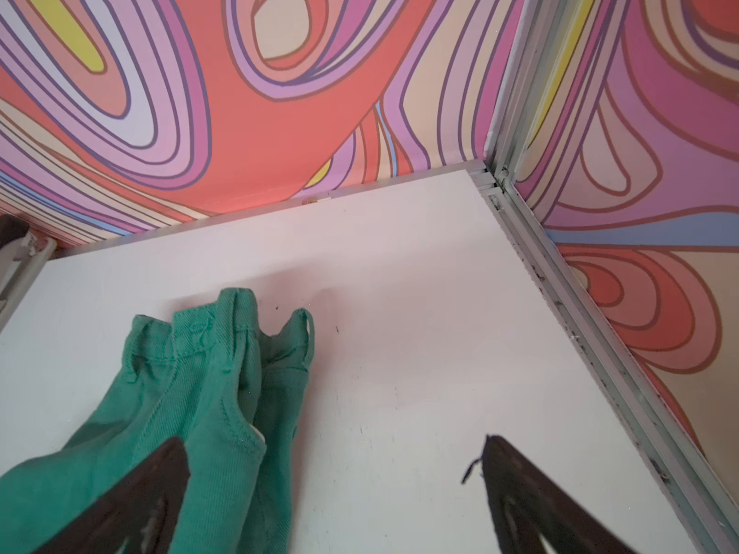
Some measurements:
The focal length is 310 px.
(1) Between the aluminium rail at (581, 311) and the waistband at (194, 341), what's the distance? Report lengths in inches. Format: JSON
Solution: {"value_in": 14.8}
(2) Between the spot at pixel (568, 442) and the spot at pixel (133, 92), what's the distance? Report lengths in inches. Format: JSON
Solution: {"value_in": 20.4}
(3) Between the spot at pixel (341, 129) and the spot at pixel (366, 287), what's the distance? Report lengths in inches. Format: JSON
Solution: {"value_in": 7.8}
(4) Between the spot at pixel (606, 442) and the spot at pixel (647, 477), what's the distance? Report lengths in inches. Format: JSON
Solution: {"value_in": 1.1}
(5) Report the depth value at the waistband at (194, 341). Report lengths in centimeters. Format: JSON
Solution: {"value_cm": 23.7}
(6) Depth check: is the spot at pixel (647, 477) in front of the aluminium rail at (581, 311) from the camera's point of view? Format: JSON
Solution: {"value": true}
